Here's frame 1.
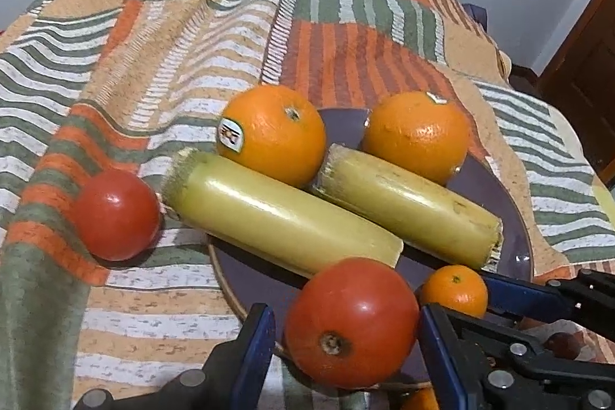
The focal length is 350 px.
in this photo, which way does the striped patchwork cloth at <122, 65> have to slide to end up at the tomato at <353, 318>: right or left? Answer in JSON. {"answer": "right"}
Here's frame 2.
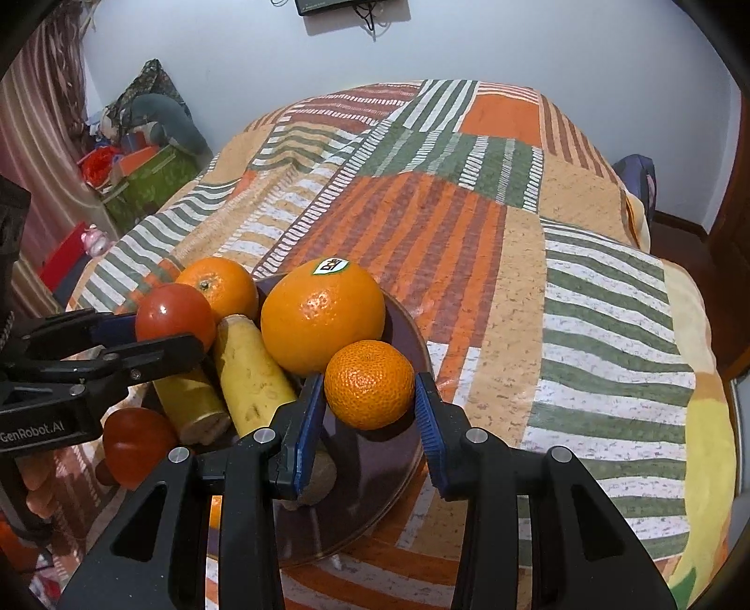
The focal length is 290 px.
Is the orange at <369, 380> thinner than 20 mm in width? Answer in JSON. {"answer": false}
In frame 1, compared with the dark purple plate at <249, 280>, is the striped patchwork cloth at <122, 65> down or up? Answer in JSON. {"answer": "up"}
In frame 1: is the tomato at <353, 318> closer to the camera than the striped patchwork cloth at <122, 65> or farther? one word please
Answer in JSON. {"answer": "closer"}
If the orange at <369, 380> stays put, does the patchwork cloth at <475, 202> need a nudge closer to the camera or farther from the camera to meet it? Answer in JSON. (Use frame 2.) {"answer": "closer"}
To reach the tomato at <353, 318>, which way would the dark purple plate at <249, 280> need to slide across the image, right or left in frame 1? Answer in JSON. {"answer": "right"}
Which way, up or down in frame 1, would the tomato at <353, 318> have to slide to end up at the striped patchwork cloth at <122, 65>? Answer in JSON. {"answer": "up"}
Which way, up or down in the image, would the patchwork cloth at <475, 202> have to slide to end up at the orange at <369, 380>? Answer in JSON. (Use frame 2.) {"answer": "down"}
